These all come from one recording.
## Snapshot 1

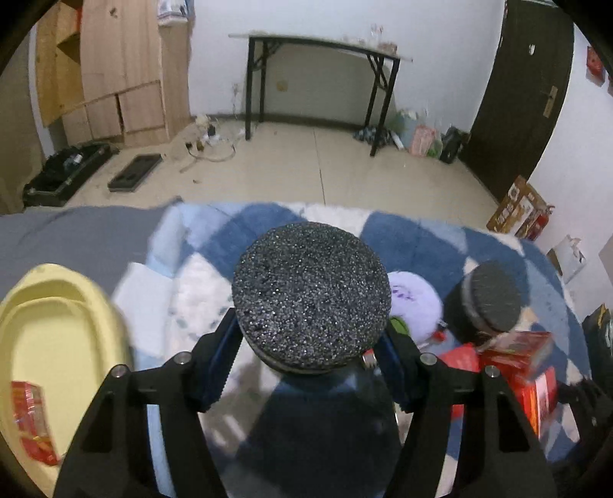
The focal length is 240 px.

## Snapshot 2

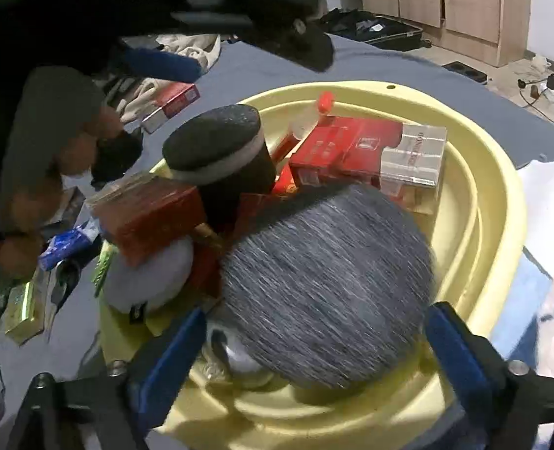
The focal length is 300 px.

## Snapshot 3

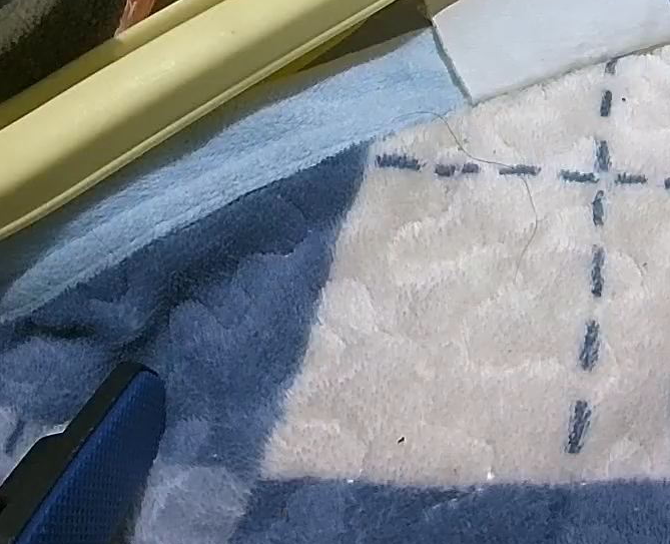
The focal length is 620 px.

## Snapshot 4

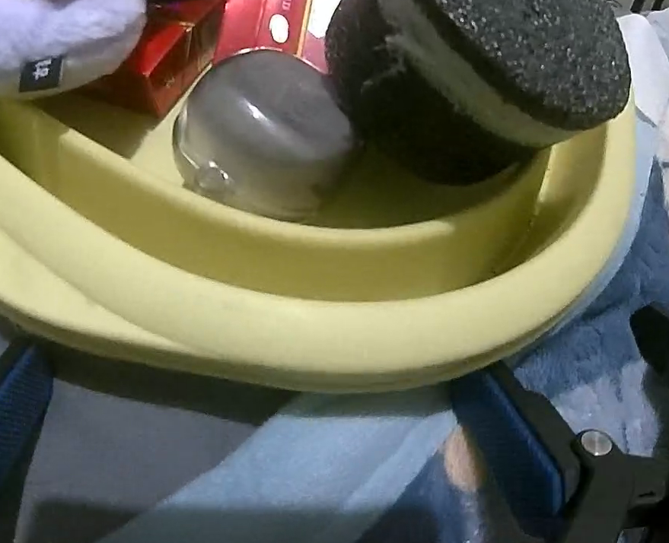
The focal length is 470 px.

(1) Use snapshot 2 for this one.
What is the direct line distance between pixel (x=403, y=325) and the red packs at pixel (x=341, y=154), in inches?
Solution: Approximately 4.1 in.
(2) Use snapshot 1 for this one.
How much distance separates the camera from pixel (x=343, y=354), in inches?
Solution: Roughly 3.1 in from the viewpoint.
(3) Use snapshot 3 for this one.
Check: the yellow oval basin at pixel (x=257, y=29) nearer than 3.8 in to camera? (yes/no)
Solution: No
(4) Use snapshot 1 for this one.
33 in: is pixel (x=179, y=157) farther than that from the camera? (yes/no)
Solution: Yes
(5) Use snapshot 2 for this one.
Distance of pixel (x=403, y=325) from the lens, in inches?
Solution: Its depth is about 3.7 in.
